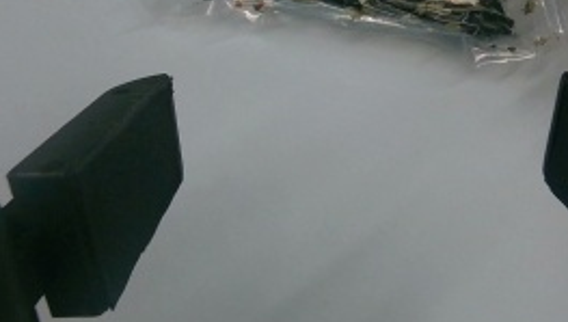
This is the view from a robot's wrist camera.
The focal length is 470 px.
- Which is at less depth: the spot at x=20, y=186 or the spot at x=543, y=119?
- the spot at x=20, y=186
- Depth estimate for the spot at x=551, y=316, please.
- 18.7cm
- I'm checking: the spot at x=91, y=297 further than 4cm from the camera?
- yes
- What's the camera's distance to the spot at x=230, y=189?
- 20.6cm
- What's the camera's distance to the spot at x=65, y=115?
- 22.0cm
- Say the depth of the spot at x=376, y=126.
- 23.0cm
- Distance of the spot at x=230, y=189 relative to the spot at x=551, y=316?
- 14.4cm
